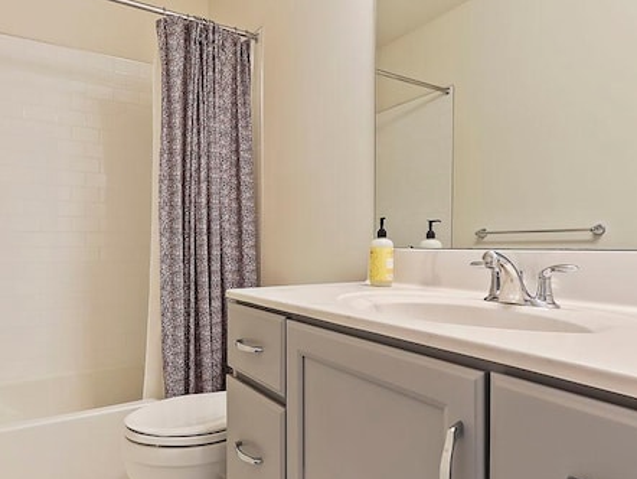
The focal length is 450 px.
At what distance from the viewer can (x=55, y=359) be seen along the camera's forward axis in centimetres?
216

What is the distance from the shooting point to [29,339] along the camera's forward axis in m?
2.09

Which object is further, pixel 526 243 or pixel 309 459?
pixel 526 243

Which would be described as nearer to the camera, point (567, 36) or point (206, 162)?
point (567, 36)

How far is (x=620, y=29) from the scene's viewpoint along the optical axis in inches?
39.4

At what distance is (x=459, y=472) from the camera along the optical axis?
1.95 feet

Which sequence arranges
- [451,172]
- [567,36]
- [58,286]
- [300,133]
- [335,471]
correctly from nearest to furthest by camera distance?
[335,471], [567,36], [451,172], [300,133], [58,286]

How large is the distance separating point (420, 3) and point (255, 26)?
947mm

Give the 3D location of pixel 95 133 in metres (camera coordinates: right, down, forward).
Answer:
(-1.21, -0.57, 2.31)

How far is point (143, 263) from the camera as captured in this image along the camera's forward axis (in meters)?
2.46

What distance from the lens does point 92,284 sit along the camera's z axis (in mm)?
2299

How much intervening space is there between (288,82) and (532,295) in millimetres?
1288

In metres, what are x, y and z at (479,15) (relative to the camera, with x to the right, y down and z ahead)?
(0.42, -0.60, 1.27)

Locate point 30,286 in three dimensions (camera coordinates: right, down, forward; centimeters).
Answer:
(-145, 24, 211)

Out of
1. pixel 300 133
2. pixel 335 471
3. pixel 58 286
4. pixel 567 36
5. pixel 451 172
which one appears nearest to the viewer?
pixel 335 471

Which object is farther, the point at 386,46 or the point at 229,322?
the point at 386,46

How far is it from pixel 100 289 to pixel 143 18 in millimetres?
1533

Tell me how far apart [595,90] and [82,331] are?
2.34 metres

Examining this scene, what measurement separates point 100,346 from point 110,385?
0.22 metres

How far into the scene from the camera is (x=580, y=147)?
3.47 feet

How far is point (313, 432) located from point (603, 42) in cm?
100

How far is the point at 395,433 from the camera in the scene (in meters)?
0.70

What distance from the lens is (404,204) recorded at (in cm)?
149
